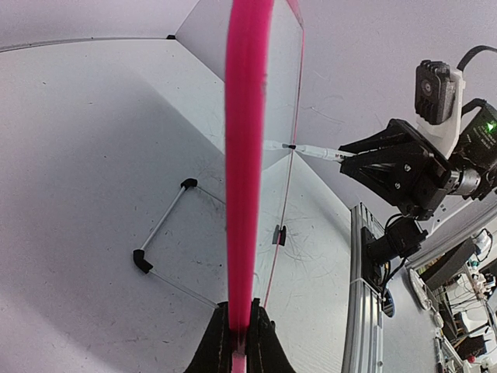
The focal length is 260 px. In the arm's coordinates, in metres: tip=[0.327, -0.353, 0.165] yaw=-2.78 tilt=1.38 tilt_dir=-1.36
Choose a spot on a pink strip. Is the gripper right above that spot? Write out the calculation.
Pink strip: pixel (251, 15)
Spot straight below the gripper: (128, 358)
Gap right in the picture ≈ -0.057 m (measured in the arm's xy plane; from this camera angle, the point appears right of the landing spot)
Gap up in the picture ≈ 0.005 m
Picture right, in the arm's axes = (cos(yaw), sin(yaw)) = (cos(-2.78), sin(-2.78)) = (-0.935, -0.354)
Picture up, in the arm's axes = (-sin(yaw), cos(yaw)) = (0.354, -0.935)
Move = gap right × picture right + gap up × picture up = -0.057 × (-0.935, -0.354) + 0.005 × (0.354, -0.935) = (0.055, 0.016) m
New position = tip + move = (0.327, -0.353) + (0.055, 0.016) = (0.382, -0.337) m
Length of the move = √(0.055² + 0.016²) = 0.057 m
Lined up (within 0.02 m)? 0.057 ≥ 0.02, so no
